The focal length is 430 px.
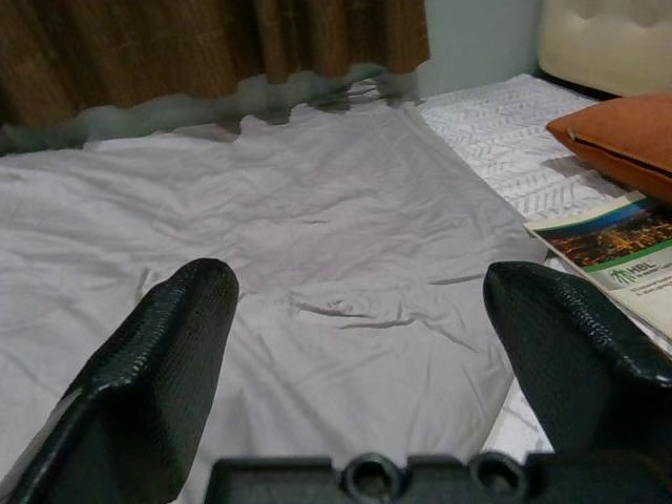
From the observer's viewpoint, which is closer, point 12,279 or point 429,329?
point 429,329

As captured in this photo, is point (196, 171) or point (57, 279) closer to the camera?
point (57, 279)

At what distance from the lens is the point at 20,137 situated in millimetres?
952

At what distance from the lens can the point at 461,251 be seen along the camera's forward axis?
514 millimetres

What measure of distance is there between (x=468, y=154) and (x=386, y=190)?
0.209 metres

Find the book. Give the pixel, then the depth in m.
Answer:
[614, 247], 0.519 m

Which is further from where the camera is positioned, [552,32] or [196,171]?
[552,32]

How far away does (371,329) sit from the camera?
0.420 m

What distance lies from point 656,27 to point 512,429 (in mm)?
817

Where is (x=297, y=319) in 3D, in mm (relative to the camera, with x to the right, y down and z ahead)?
(-39, 71, 427)

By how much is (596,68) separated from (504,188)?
0.456m

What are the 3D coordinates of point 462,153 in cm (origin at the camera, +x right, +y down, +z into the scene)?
(23.8, -17.9, 80.0)

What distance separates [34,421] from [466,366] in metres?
0.396

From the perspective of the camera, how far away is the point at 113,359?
6.2 centimetres

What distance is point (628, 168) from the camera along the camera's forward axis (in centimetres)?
57.5

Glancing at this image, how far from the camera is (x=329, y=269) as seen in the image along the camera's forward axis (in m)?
0.544

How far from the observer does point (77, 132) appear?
98.5cm

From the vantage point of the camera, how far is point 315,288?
18.97 inches
